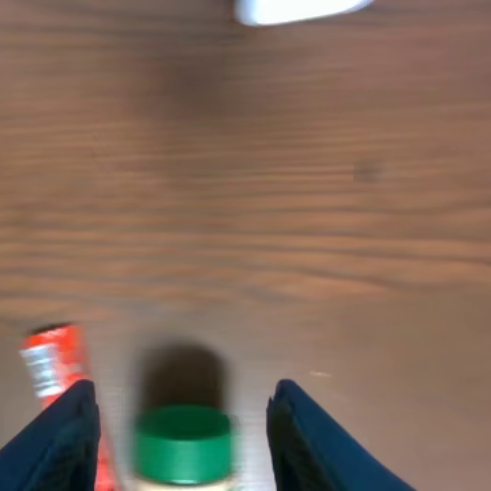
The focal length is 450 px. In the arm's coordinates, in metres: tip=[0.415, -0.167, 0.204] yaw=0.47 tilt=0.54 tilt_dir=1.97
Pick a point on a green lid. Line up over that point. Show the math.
Green lid: pixel (183, 431)
Going straight down, the gripper lands at: (168, 321)
Gap right in the image ≈ 0.008 m
Gap up in the image ≈ -0.059 m
Image right, in the arm's axes = (cos(yaw), sin(yaw)) = (cos(0.47), sin(0.47)) = (0.892, 0.453)
Image up, in the arm's axes = (-sin(yaw), cos(yaw)) = (-0.453, 0.892)
Move = gap right × image right + gap up × image up = 0.008 × (0.892, 0.453) + (-0.059) × (-0.453, 0.892) = (0.034, -0.049) m
New position = tip + move = (0.415, -0.167) + (0.034, -0.049) = (0.449, -0.216) m
Length of the move = √(0.034² + (-0.049)²) = 0.060 m
Lined up to begin with (within 0.02 m)? 0.060 ≥ 0.02, so no
